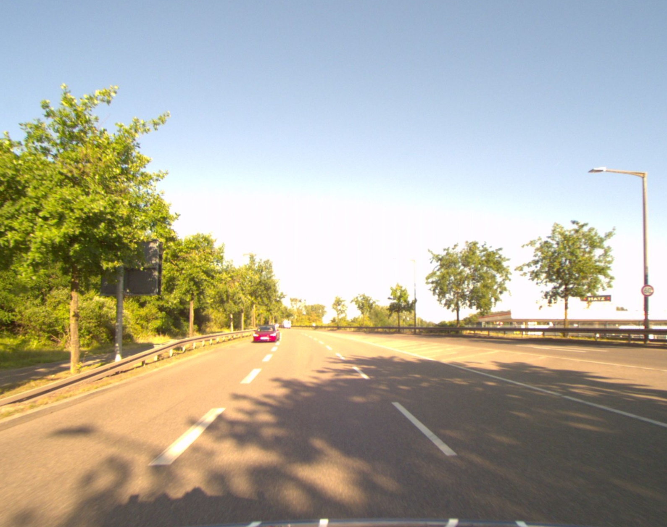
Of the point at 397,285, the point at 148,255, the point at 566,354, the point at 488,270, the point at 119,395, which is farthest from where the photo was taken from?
the point at 397,285

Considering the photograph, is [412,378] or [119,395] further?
[412,378]

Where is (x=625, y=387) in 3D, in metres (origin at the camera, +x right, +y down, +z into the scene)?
(6.59, 2.81, 8.44)

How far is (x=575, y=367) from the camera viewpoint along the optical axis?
1186cm

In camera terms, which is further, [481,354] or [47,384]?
[481,354]

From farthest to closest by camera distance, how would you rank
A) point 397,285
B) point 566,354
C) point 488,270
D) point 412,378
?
point 397,285, point 488,270, point 566,354, point 412,378

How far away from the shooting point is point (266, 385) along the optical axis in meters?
10.1

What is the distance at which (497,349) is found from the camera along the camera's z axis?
19.1 m

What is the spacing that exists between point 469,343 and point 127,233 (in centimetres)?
2065

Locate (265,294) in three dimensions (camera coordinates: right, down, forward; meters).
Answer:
(-8.57, 4.03, 48.15)

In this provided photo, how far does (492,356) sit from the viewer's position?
15.7m

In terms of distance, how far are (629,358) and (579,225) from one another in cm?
1136

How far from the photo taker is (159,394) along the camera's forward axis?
9.10 meters

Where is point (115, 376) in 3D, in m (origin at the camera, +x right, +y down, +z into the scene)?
(-6.45, 3.34, 10.77)

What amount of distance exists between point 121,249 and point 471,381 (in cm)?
991

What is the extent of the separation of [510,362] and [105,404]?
12.6 m

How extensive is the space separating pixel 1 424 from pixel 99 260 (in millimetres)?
4843

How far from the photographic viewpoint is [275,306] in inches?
2255

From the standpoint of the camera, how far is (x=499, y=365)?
42.3ft

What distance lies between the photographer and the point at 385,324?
199ft

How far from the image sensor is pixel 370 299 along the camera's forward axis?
202 feet

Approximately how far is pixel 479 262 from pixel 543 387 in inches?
1082
